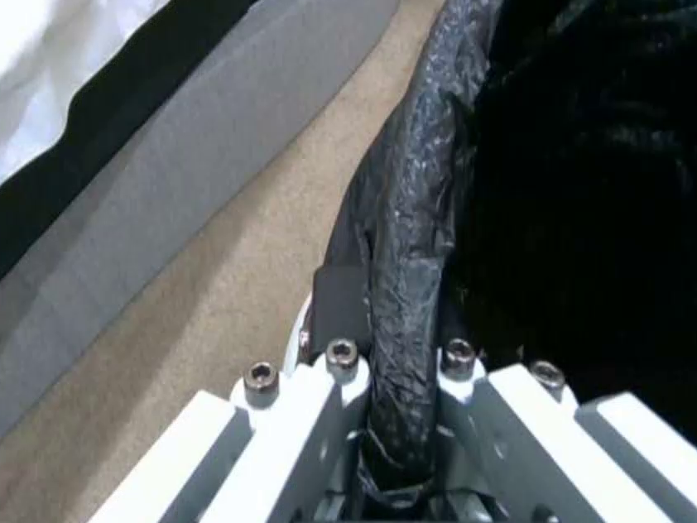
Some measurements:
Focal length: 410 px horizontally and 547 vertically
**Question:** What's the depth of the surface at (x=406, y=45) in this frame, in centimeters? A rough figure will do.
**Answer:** 86 cm

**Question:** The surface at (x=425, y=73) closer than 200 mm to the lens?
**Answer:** Yes

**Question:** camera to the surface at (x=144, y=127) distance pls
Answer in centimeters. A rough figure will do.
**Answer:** 45 cm

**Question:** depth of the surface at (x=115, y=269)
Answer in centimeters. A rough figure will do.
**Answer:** 49 cm

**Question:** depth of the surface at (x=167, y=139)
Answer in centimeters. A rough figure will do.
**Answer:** 49 cm

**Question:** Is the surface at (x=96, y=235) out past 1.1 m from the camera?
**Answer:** No

